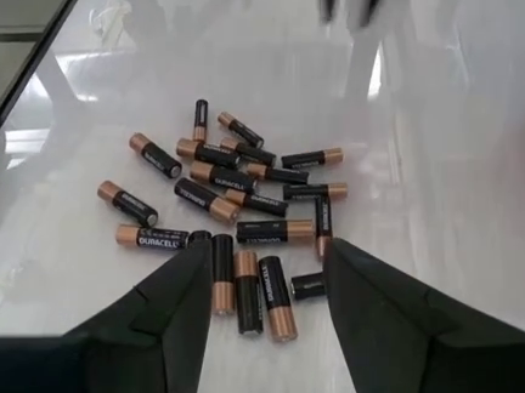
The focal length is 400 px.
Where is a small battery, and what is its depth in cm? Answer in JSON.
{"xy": [246, 258], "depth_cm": 23.9}
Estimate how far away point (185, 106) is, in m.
0.336
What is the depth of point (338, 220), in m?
0.259
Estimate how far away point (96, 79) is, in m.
0.371
